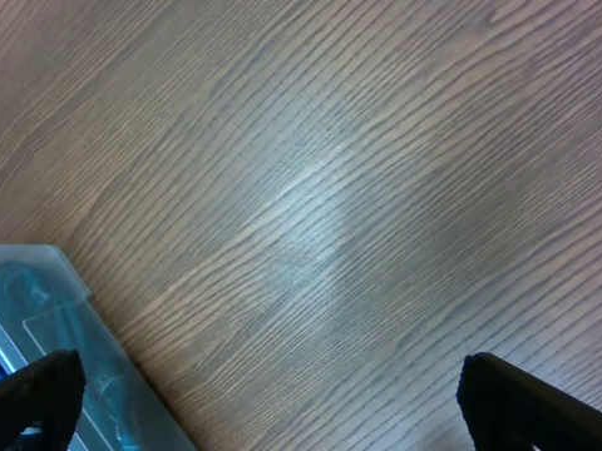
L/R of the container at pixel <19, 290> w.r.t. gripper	left
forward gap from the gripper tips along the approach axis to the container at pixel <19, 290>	21.7 centimetres
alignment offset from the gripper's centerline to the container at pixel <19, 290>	left by 21.7 centimetres, then down by 12.4 centimetres
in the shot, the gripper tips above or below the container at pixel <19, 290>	below
